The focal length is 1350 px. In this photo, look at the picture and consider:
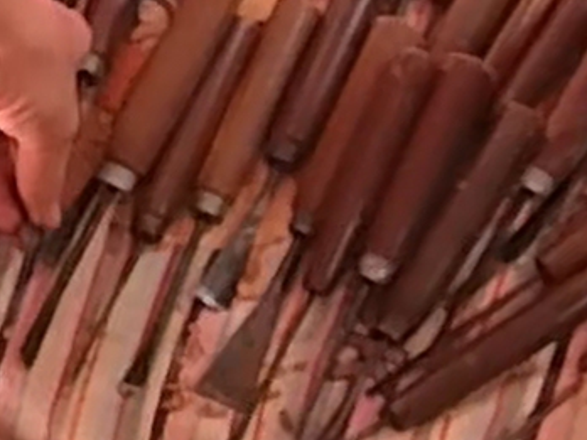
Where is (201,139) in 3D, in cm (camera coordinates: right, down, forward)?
(-3.9, -3.5, 57.6)

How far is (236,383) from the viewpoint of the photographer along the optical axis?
21.37 inches

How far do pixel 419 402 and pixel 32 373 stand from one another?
0.154 meters

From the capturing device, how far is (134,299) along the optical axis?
557 mm

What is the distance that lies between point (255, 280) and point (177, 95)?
0.281 feet

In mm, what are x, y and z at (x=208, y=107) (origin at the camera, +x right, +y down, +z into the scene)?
(-37, -49, 579)

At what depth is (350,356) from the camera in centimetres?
54.9

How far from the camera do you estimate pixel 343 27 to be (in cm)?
59.5

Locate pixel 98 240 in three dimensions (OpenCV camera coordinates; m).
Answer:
(-0.081, 0.008, 0.562)

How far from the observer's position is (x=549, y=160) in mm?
569

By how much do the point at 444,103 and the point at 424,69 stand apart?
1.7 centimetres

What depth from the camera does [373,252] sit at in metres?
0.549

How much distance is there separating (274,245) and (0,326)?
4.62 inches

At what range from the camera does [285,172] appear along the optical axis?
1.884 feet

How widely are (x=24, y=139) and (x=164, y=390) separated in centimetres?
11.9

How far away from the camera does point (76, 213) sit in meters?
0.558

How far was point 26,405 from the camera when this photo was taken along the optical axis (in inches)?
21.02

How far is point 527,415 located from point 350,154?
0.416 ft
